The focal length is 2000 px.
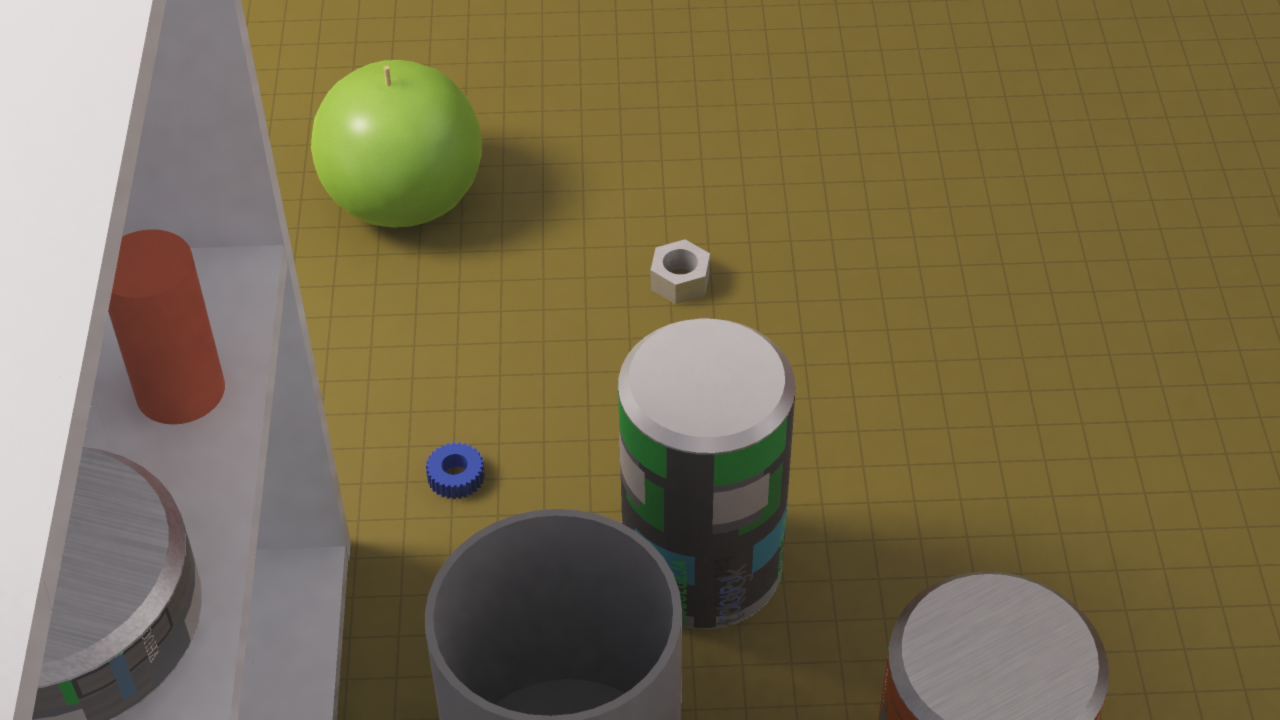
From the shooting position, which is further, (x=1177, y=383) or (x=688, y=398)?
(x=1177, y=383)

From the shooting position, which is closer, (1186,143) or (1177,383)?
(1177,383)

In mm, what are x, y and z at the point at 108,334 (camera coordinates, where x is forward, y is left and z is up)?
(670, 178, 9)

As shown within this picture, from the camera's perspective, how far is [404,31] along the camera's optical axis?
41.97 inches

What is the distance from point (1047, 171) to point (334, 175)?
0.349 metres

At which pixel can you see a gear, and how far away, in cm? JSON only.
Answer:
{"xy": [458, 481], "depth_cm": 85.4}

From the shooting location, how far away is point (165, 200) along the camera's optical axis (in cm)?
67.9

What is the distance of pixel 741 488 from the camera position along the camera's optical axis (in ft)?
2.437

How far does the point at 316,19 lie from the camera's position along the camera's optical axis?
107.4 centimetres

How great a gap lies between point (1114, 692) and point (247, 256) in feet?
1.239

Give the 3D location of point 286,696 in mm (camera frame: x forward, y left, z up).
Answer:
(783, 138, -132)

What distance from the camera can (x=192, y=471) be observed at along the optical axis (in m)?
0.631

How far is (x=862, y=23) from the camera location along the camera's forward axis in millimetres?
1066

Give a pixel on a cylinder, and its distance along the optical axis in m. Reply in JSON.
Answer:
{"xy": [164, 328], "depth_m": 0.611}

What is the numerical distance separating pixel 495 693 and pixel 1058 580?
0.237 metres

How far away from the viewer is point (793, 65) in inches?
41.11

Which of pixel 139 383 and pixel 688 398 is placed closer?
pixel 139 383

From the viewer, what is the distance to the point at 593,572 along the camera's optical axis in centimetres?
73.6

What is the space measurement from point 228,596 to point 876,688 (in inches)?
11.72
